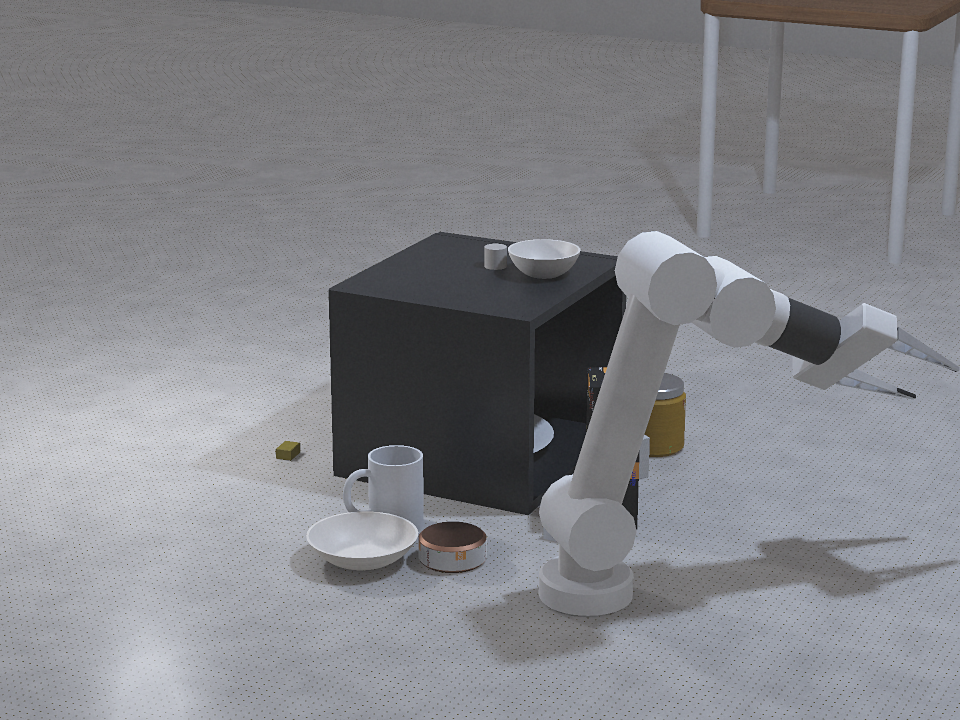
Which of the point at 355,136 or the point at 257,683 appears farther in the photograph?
the point at 355,136

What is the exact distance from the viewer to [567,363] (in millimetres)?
2865

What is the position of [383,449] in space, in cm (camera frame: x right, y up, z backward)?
(-12.5, -11.6, -257.4)

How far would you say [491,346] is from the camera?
2.56 meters

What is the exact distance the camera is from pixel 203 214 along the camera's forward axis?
4.02 meters

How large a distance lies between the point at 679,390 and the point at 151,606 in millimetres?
828

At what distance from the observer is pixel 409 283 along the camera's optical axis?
8.771ft

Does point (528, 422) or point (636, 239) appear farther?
point (528, 422)

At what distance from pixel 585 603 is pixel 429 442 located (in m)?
0.41

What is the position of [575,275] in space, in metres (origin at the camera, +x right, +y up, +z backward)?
(0.130, 0.115, -2.708)

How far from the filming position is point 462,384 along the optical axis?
102.10 inches

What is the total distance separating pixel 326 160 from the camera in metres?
4.45

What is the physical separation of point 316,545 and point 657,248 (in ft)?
1.91

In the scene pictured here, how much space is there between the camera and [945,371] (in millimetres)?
3135

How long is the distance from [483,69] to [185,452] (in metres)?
2.81

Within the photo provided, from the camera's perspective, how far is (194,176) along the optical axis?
4312 millimetres

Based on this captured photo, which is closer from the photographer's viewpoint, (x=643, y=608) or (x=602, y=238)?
(x=643, y=608)
